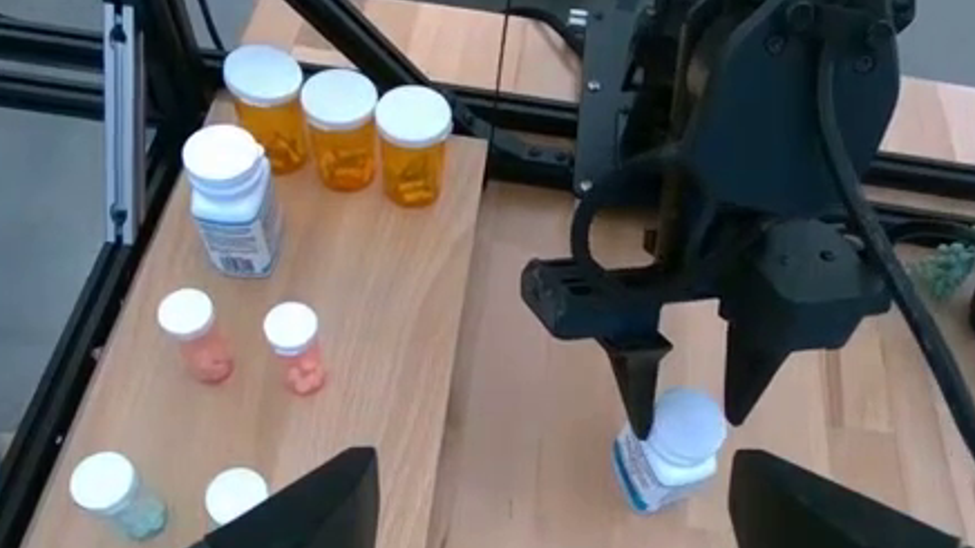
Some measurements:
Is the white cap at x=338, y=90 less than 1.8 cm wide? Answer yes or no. no
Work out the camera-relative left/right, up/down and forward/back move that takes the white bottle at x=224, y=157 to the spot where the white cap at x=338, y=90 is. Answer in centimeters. 5 cm right, 6 cm up, 6 cm forward
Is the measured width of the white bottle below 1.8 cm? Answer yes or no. no
